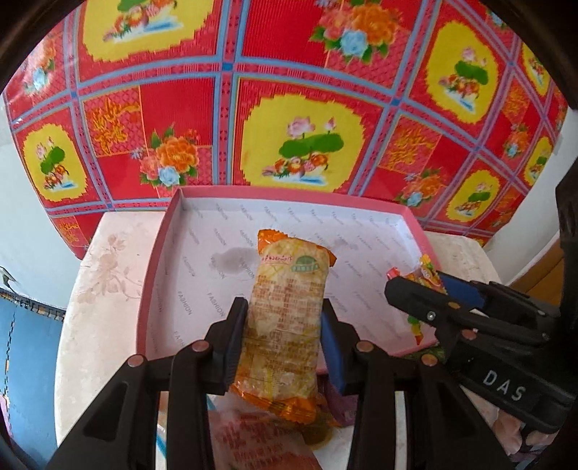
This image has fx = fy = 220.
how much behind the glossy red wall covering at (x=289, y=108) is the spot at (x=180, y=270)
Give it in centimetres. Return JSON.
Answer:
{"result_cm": 2.5}
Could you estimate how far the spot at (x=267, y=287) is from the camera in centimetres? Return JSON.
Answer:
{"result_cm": 11.4}
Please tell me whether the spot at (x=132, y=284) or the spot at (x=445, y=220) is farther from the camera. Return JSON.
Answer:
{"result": "spot at (x=445, y=220)"}
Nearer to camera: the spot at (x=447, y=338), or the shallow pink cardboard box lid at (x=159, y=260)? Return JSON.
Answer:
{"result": "spot at (x=447, y=338)"}
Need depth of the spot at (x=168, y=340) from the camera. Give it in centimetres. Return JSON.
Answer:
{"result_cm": 14.6}
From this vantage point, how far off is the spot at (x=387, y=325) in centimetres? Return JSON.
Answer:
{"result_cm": 18.4}
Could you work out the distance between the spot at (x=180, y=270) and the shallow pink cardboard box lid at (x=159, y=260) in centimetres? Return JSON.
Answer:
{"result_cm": 2.3}
